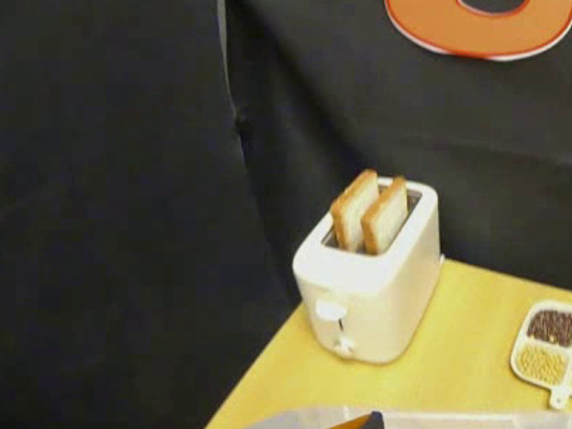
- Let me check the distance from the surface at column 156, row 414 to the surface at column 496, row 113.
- 36.2 inches
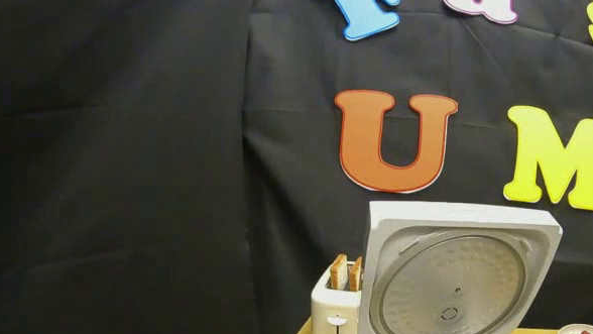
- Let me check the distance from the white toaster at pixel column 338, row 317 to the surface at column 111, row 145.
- 23.0 inches
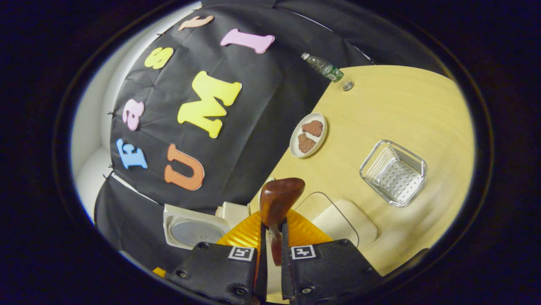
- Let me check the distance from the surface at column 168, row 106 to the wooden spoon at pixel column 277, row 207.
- 34.4 inches
